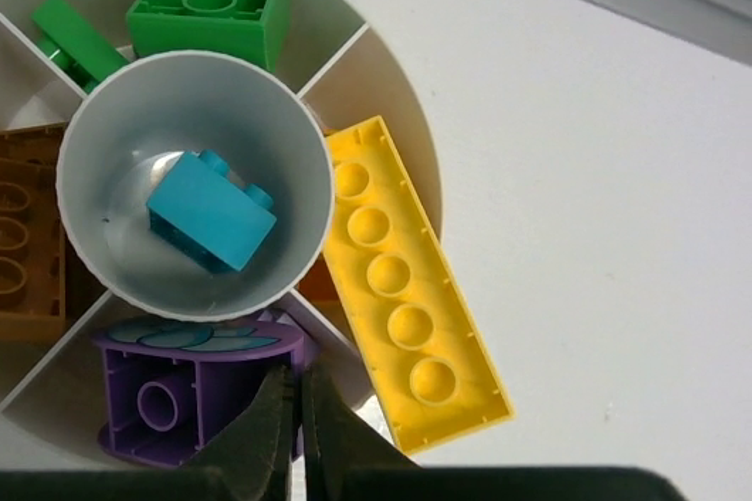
Question: Gripper stays still; the purple block at 179,378 moves. Left or right in the image to align?
[A] left
[B] right
Answer: [B]

Question: In the photo, does the green brick at 220,0 sit to the right or to the left of the fingertips?
[A] left
[B] right
Answer: [A]

Question: Vertical direction only, in the image: which way is the purple block at 179,378 from the green brick at 220,0, up or down?
[A] up
[B] down
Answer: [B]

